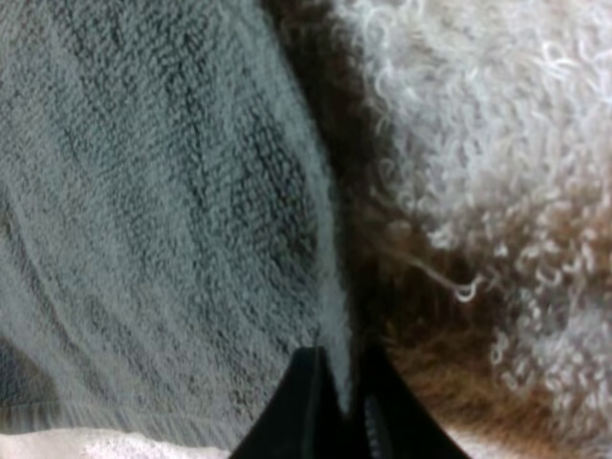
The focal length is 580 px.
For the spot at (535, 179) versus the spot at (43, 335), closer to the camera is the spot at (535, 179).
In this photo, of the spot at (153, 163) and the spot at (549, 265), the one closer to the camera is the spot at (549, 265).
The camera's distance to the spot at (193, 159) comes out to 12.7 centimeters.
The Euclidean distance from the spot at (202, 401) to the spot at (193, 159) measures 9.0 centimeters.
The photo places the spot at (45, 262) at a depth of 20.4 centimeters.
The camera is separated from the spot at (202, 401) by 18.4 centimeters.
